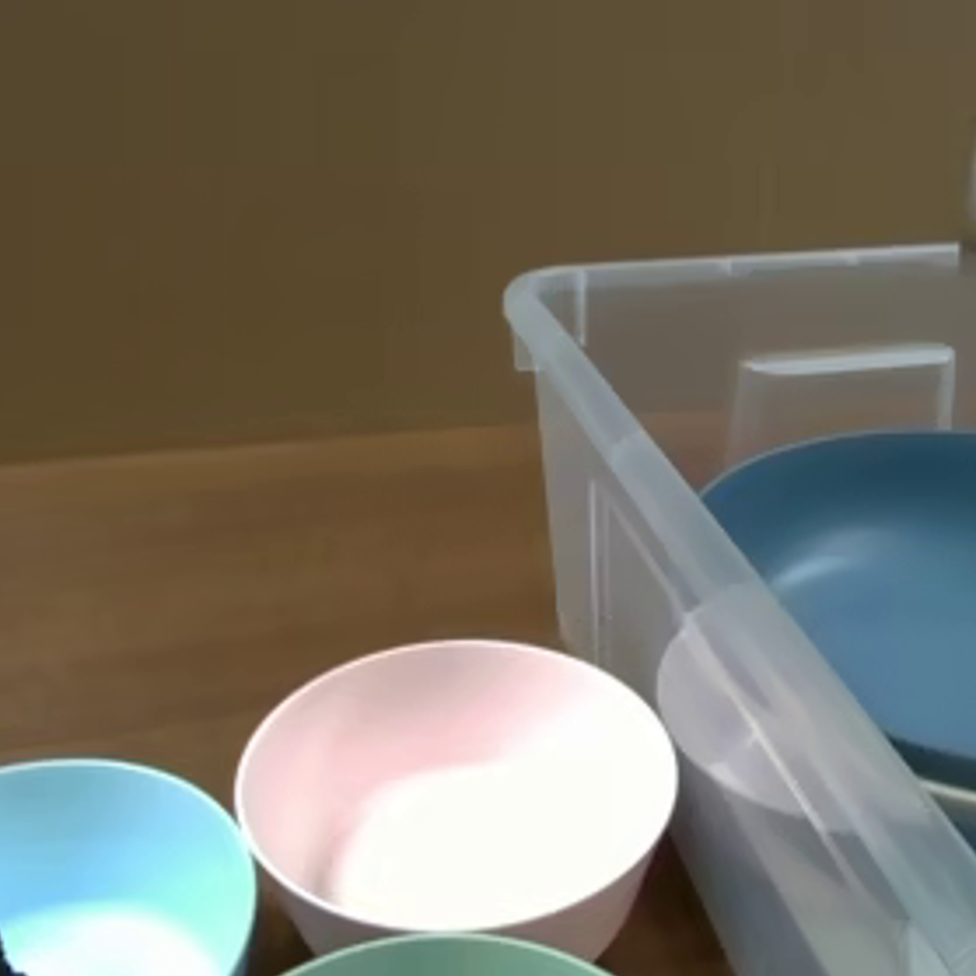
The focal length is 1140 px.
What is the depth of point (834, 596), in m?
0.41
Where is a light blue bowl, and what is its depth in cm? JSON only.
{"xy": [78, 848], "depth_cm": 31.3}
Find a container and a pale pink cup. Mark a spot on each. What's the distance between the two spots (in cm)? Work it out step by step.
Container: at (701, 362), depth: about 43.2 cm
Pale pink cup: at (460, 778), depth: about 36.0 cm
Gap in the image plane: about 16.8 cm
Depth gap = 43.2 - 36.0 = 7.2 cm
Total distance = sqrt(gap in the image plane^2 + depth gap^2) = sqrt(16.8^2 + 7.2^2) = 18.3 cm
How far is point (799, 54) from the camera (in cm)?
56.0
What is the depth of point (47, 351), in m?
0.56
